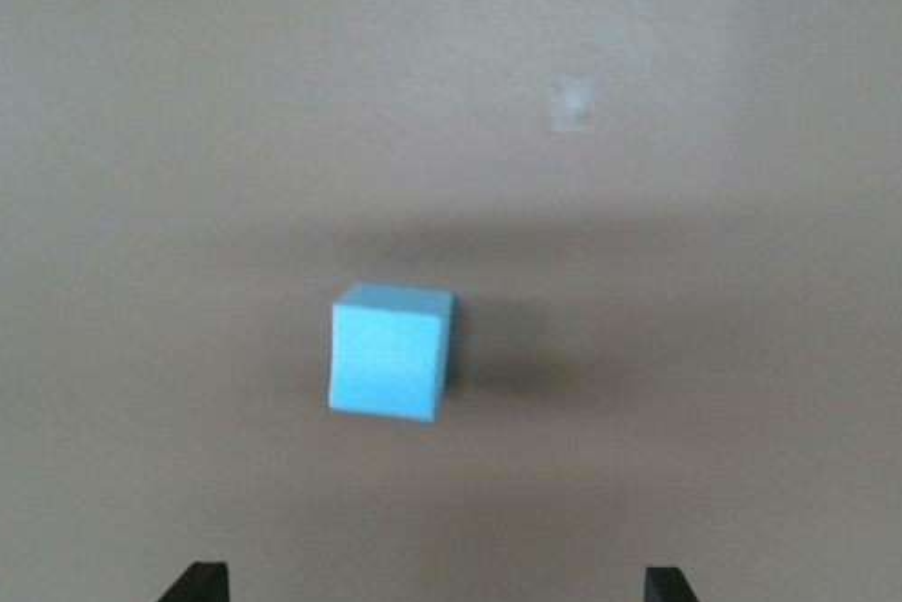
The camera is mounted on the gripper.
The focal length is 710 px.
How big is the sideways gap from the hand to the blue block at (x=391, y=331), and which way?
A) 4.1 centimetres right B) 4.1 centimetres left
B

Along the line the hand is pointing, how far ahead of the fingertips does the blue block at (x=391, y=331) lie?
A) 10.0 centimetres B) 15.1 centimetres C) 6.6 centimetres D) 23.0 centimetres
D

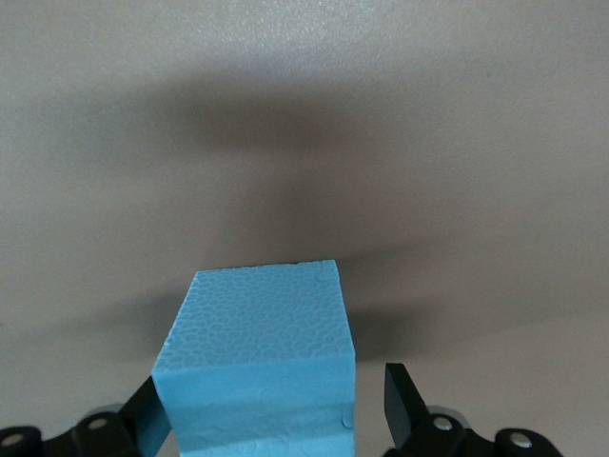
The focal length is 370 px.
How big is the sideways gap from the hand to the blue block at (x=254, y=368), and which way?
0.5 centimetres left.

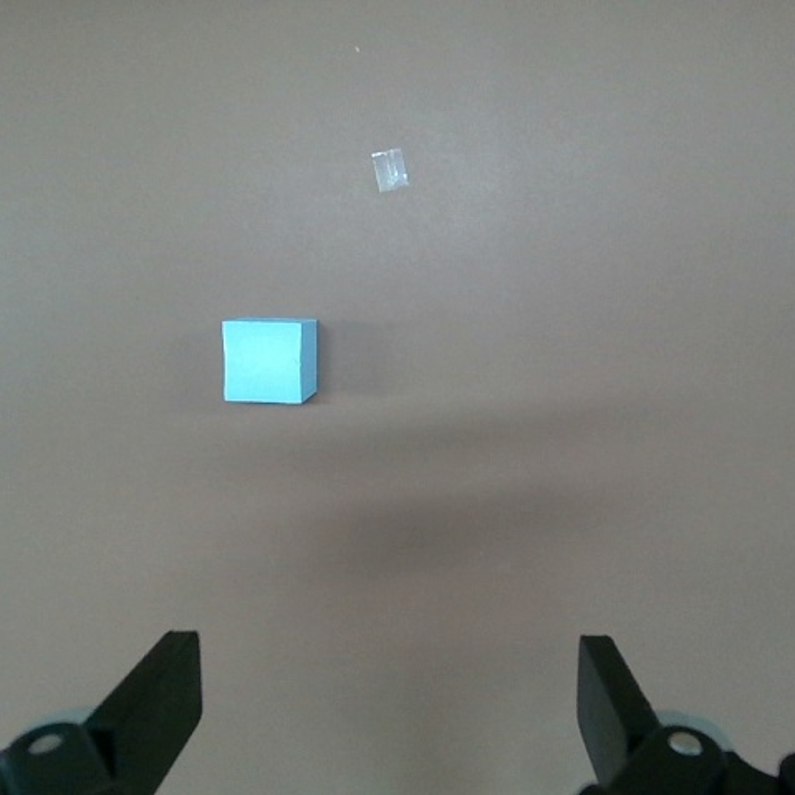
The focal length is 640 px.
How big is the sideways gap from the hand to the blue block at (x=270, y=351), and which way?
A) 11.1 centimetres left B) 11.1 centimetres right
A

